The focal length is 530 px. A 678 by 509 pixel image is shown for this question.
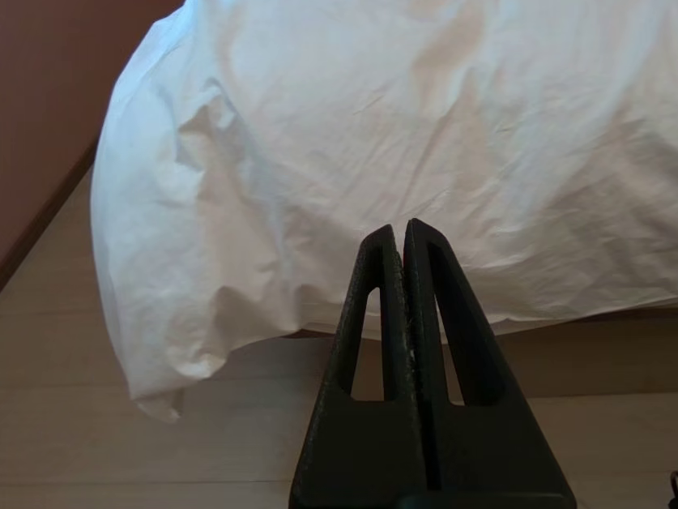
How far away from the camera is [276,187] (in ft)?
1.62

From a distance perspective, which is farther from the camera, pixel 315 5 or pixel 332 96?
pixel 315 5

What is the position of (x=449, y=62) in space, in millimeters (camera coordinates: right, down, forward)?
(101, -176, 489)

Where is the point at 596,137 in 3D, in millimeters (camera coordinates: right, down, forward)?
(218, -99, 445)

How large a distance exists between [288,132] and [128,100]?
8.91 inches

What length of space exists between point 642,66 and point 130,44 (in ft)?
6.48

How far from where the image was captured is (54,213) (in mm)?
1503

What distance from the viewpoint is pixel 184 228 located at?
50.9cm

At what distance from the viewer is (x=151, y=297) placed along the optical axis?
20.55 inches

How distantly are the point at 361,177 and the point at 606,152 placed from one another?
0.21m

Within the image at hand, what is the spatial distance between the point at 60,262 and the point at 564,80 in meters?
1.25

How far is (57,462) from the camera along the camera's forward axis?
0.92m

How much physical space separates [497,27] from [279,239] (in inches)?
11.31

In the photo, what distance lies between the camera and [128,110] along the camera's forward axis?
58.7 centimetres

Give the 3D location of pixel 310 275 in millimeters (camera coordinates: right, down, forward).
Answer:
(-28, 21, 518)

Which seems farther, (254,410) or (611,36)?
(254,410)

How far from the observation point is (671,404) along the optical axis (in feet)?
2.70

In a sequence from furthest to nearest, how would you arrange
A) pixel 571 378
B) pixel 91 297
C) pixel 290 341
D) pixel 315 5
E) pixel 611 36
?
1. pixel 91 297
2. pixel 290 341
3. pixel 571 378
4. pixel 315 5
5. pixel 611 36

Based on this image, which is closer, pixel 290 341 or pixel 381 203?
pixel 381 203

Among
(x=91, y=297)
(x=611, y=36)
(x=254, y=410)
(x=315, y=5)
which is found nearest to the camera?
(x=611, y=36)

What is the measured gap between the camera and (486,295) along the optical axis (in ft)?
1.70

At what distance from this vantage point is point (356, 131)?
48.3 cm

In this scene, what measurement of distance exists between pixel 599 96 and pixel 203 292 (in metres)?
0.39
